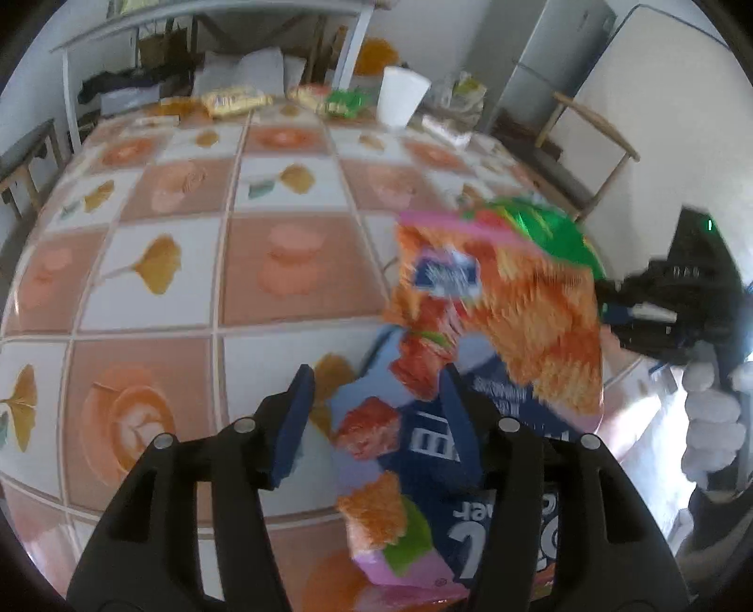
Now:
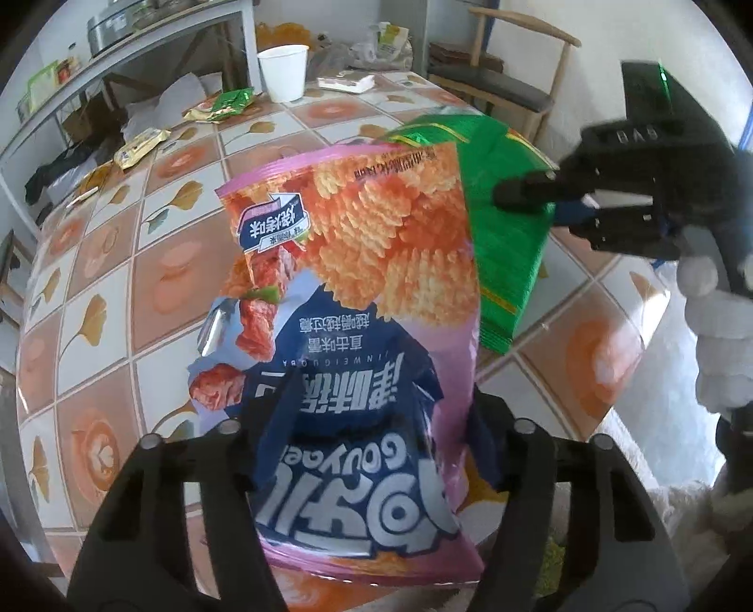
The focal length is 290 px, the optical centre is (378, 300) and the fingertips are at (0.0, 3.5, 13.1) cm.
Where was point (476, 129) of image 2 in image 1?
[560, 227]
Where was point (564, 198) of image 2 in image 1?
[619, 304]
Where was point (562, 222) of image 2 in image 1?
[609, 321]
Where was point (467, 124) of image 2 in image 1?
[555, 221]
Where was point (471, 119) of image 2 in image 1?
[558, 218]
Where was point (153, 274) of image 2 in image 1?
[257, 245]
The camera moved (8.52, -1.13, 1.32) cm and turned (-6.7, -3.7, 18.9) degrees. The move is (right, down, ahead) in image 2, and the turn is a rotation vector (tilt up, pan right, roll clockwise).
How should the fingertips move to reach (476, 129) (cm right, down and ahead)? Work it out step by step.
In image 1: (560, 227)
Lens distortion: too large to triangulate
Depth ≈ 17.9 cm
Right of the camera ≈ 7.3 cm
Down from the camera ≈ -12.6 cm
Offset = (right, down, depth) − fingertips = (7.3, -12.6, 17.9) − (0.0, 3.5, 13.1) = (7.3, -16.1, 4.8) cm
Between the fingers? no
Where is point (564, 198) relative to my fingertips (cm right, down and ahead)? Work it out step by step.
In image 1: (619, 304)
Lens distortion: too large to triangulate
Depth ≈ 12.7 cm
Right of the camera ≈ 10.1 cm
Down from the camera ≈ -5.5 cm
Offset = (right, down, depth) − fingertips = (10.1, -5.5, 12.7) − (0.0, 3.5, 13.1) = (10.1, -9.0, -0.4) cm
Between the fingers? no
